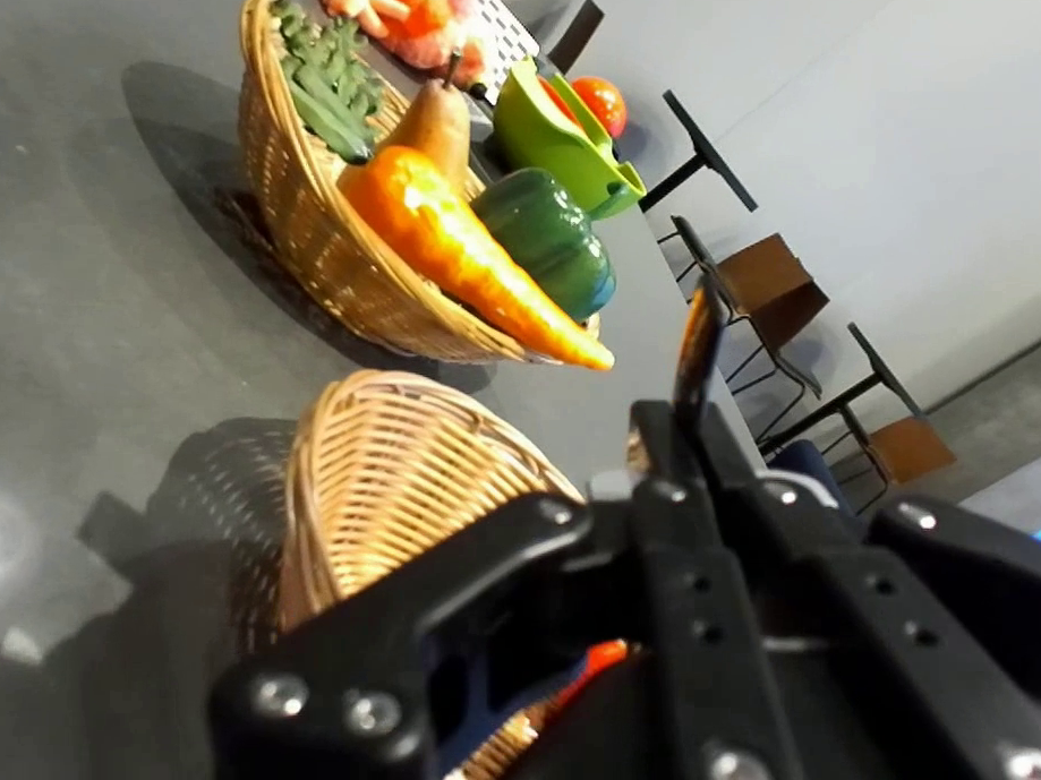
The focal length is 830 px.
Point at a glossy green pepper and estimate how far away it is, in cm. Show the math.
Pixel: (538, 223)
Edge pixels: (514, 171), (616, 279)
Apparent span = sqrt((616 - 514)**2 + (279 - 171)**2) = 149 px
Real span ~ 7.4 cm
Depth = focal length * real span / apparent span = 830 * 7.4 / 149 = 41.2 cm
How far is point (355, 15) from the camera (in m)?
0.68
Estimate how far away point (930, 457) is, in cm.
355.8
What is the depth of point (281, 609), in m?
0.24
